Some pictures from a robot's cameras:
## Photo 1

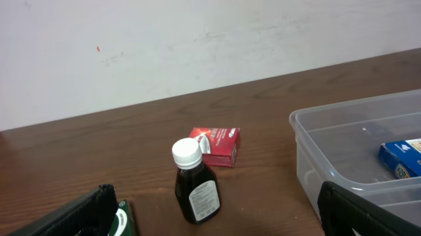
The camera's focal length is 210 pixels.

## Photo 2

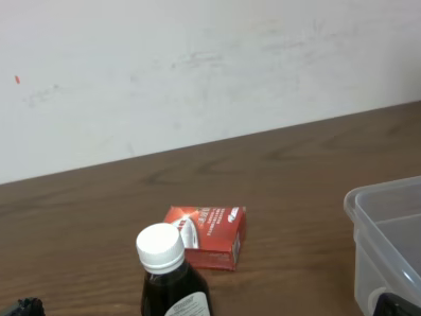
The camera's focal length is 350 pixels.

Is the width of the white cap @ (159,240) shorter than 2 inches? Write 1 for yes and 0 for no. 1
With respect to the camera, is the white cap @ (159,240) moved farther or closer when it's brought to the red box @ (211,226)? farther
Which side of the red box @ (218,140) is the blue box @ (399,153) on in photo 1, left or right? right
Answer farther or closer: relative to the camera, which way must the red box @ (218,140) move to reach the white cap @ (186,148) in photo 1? closer
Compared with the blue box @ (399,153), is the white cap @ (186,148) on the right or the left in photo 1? left
